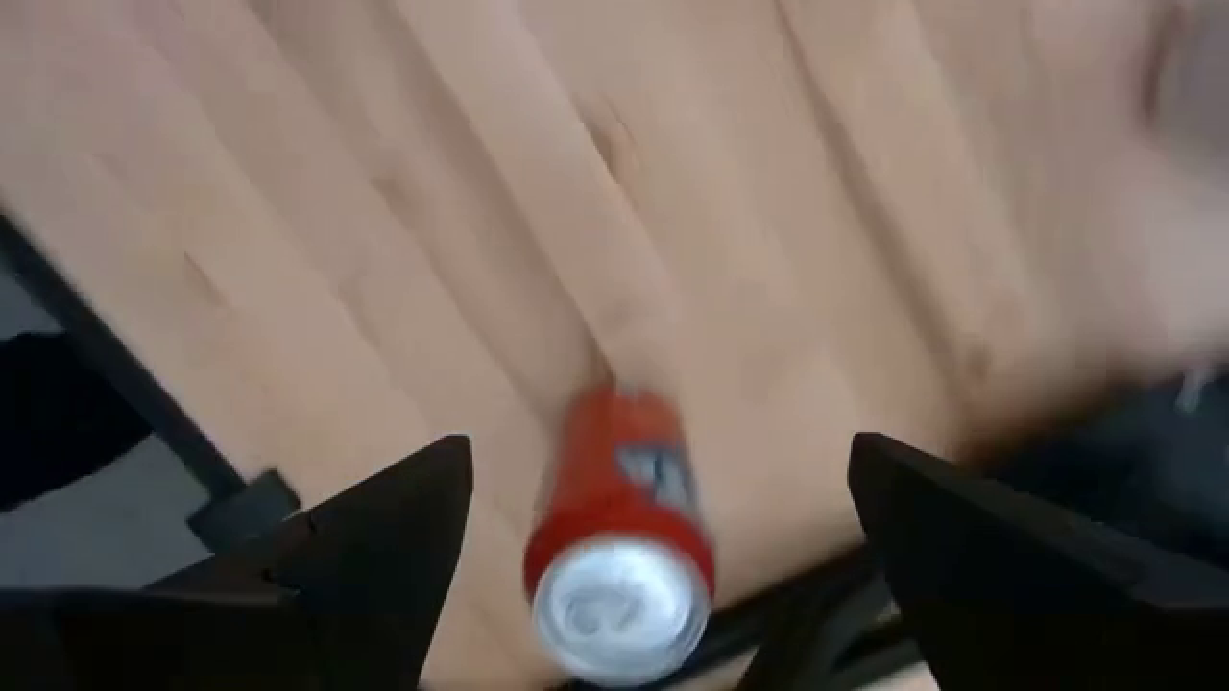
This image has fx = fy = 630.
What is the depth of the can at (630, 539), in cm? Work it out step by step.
Physical size ≈ 5.8 cm
Edges: (543, 514), (714, 563)
Apparent size = √((714 − 543)² + (563 − 514)²) = 178 px
Distance from the camera = focal length × physical size / apparent size = 630 × 5.8 / 178 = 20.5 cm
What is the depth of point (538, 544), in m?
0.20
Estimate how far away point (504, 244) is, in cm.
28.2
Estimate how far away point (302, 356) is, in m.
0.30
